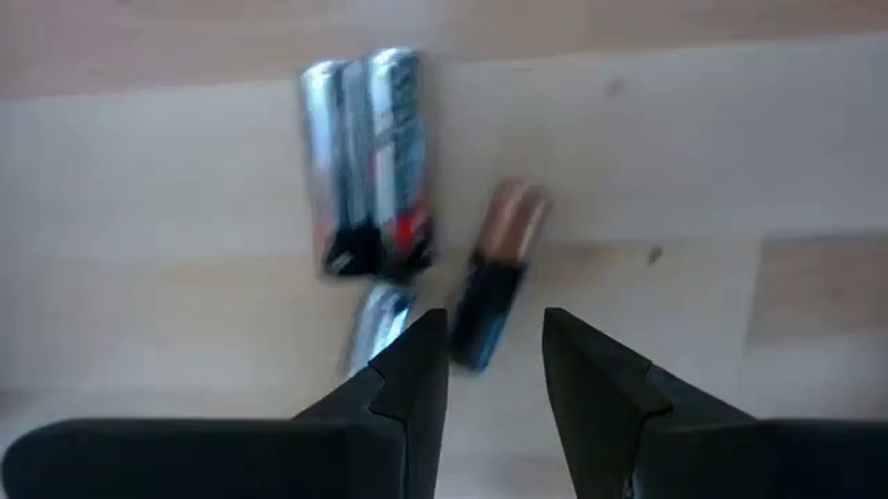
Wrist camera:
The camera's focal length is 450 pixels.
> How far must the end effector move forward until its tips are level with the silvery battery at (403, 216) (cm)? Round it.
1 cm
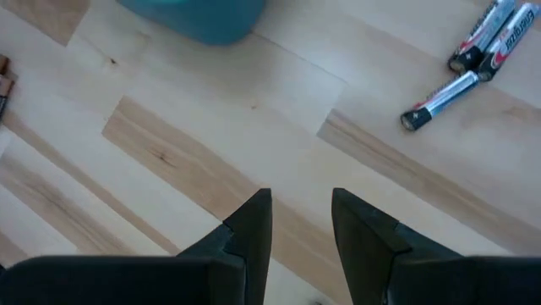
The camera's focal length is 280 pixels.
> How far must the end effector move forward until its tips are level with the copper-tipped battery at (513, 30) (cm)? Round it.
9 cm
